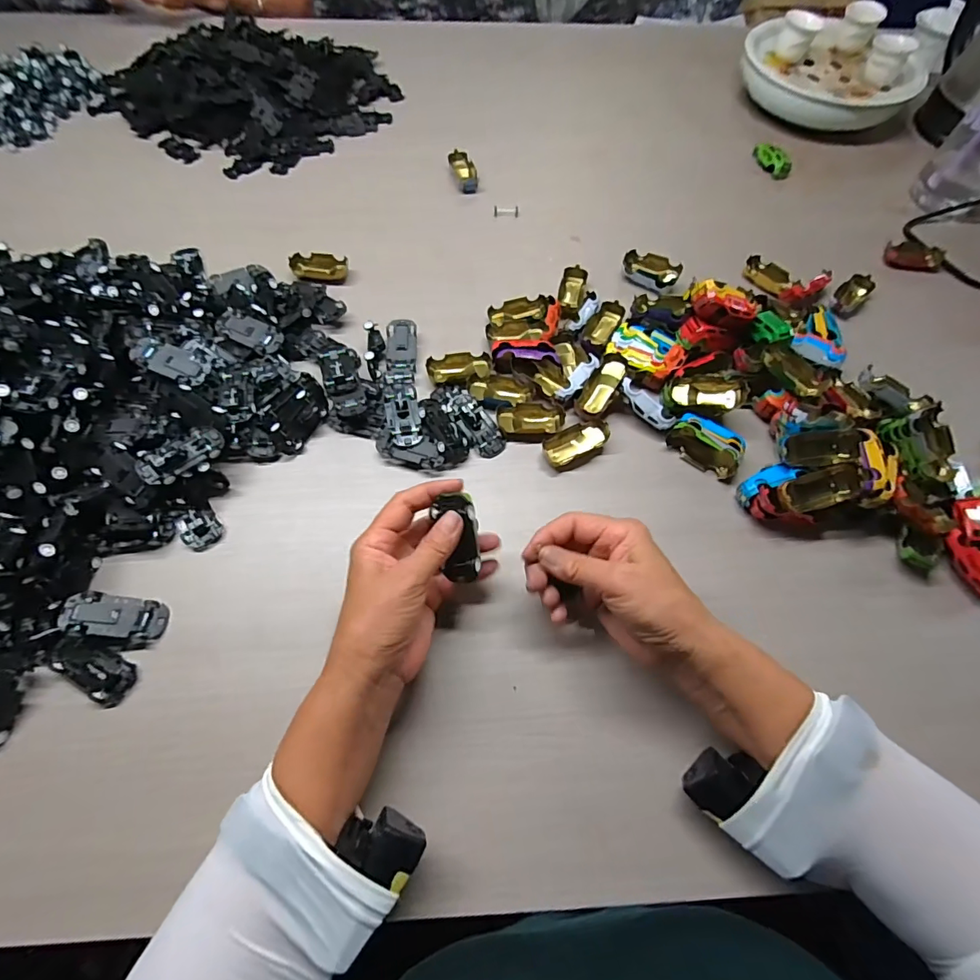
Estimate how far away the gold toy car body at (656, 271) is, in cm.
54.7
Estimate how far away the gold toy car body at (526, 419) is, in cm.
45.7
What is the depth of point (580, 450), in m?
0.438
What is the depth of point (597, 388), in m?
0.457
